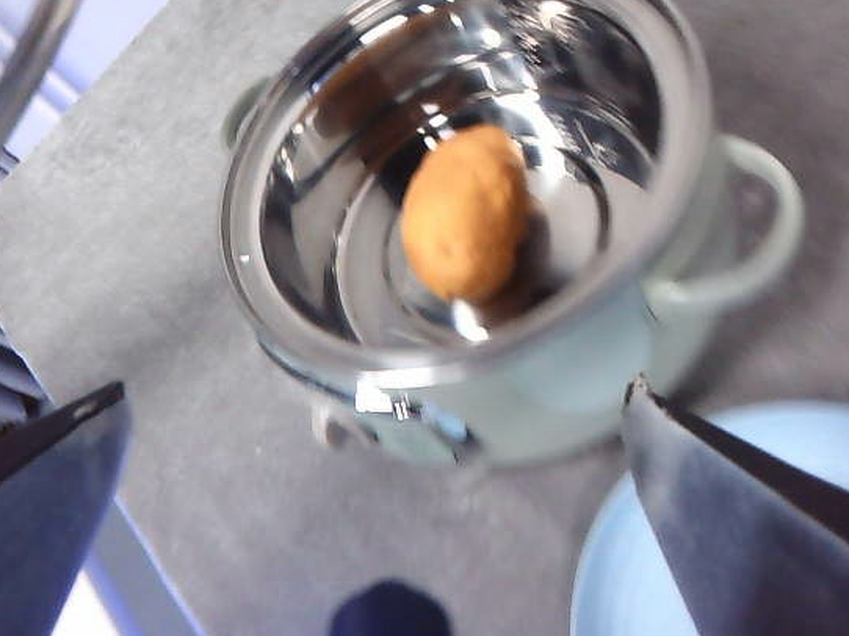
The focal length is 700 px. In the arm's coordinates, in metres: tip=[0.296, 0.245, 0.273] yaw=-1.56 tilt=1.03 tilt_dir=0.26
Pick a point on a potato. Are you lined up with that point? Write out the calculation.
Potato: at (466, 212)
Where the gripper would land if lowered vertically: (577, 610)
Gap right in the image ≈ -0.013 m
Gap up in the image ≈ 0.164 m
Image right, in the arm's axes = (cos(yaw), sin(yaw)) = (cos(-1.56), sin(-1.56)) = (0.011, -1.000)
Image up, in the arm's axes = (-sin(yaw), cos(yaw)) = (1.000, 0.011)
Move = gap right × image right + gap up × image up = -0.013 × (0.011, -1.000) + 0.164 × (1.000, 0.011) = (0.164, 0.015) m
Goal = tip + move = (0.296, 0.245) + (0.164, 0.015) = (0.460, 0.260) m
Distance to move = √(0.164² + 0.015²) = 0.165 m
Lined up (within 0.02 m)? 0.165 ≥ 0.02, so no
